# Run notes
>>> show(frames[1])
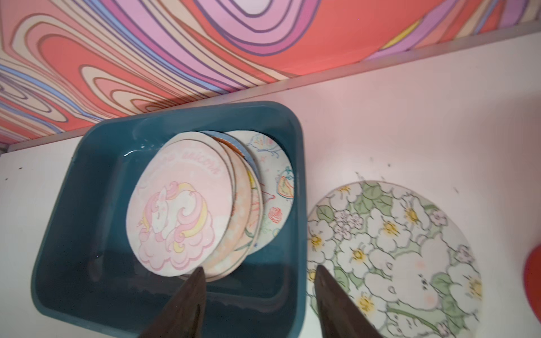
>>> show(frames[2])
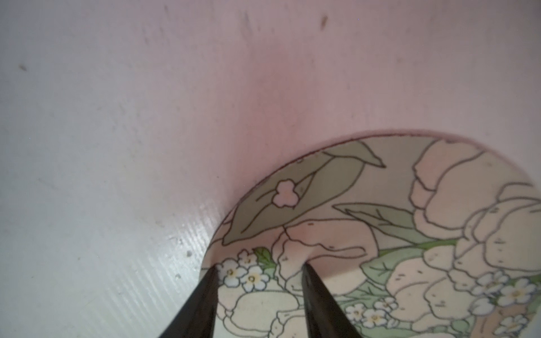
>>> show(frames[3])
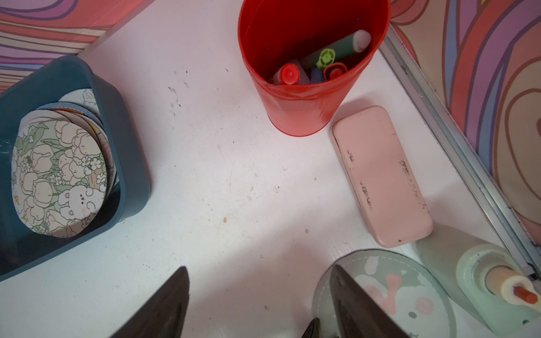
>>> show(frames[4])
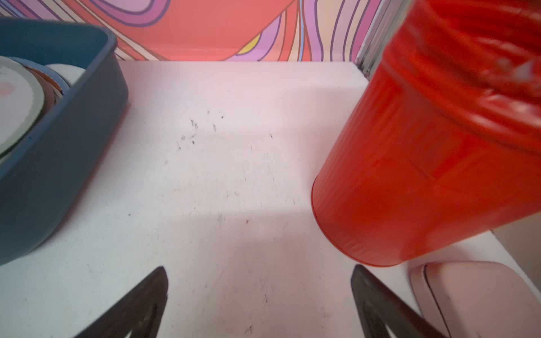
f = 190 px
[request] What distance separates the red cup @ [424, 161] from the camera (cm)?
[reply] 8.7
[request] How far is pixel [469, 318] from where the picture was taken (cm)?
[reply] 12.7
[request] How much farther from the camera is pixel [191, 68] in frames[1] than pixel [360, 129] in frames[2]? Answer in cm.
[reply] 24.8
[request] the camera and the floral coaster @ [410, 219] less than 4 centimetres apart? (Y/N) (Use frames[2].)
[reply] N
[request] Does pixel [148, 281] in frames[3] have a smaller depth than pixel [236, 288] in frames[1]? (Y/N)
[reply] N
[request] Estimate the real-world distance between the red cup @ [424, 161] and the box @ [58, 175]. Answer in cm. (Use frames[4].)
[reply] 24.2
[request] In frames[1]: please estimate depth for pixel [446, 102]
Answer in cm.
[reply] 26.0
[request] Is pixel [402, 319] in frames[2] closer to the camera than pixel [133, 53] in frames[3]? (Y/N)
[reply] Y
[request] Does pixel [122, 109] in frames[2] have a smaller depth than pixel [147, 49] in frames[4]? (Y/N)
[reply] Y
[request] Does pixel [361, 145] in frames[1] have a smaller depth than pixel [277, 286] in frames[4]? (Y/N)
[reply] N
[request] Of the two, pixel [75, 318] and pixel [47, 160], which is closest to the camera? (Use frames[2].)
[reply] pixel [47, 160]
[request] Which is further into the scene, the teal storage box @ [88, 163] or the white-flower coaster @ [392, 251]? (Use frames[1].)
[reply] teal storage box
